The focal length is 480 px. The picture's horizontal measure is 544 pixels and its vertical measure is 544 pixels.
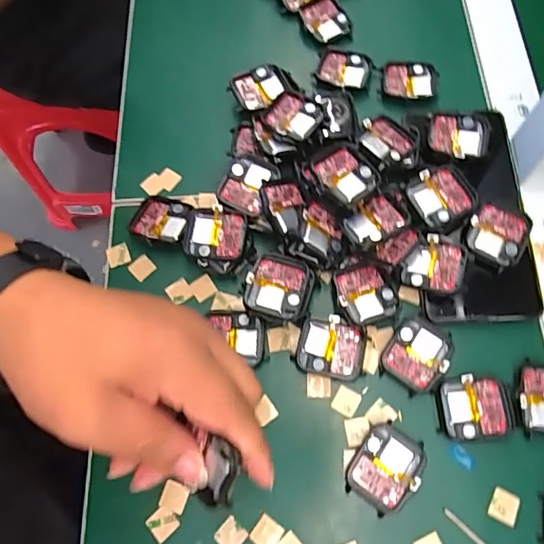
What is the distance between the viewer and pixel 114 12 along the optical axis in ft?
1.94

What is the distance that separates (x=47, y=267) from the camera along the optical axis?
255 millimetres

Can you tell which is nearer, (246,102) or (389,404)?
(389,404)

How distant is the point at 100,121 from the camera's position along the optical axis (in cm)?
82.0

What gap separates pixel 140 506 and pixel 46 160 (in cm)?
119.5

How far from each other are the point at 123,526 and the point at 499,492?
8.86 inches

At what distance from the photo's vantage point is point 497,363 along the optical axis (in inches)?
12.28

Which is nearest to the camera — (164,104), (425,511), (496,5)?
(425,511)

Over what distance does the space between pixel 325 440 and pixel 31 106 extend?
2.425ft

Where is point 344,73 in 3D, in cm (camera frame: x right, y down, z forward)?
(6.0, -16.4, 38.8)

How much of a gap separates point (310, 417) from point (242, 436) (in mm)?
93

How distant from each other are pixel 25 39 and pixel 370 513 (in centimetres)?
64.1

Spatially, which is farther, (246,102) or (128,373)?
(246,102)

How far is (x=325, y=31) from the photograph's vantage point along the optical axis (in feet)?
1.32

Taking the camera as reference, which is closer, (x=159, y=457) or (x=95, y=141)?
(x=159, y=457)

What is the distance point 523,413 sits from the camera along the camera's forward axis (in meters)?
0.29

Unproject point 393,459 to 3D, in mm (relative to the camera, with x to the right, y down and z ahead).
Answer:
(74, 112, 295)

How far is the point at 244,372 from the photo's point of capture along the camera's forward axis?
25.1cm

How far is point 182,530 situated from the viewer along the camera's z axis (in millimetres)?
298

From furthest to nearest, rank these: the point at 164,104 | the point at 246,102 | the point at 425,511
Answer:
the point at 164,104
the point at 246,102
the point at 425,511

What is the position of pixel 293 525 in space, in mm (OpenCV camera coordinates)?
(13, 149, 294)

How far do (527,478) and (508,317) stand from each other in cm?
9.7

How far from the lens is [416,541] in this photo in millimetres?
287
